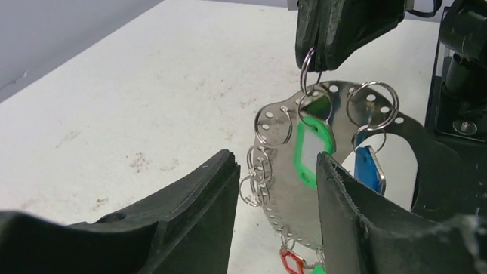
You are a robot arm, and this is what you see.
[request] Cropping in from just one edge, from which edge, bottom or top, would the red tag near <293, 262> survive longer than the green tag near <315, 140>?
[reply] top
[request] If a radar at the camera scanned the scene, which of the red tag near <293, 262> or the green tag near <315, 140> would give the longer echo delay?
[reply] the red tag
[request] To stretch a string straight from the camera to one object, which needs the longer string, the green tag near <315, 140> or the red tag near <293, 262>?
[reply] the red tag
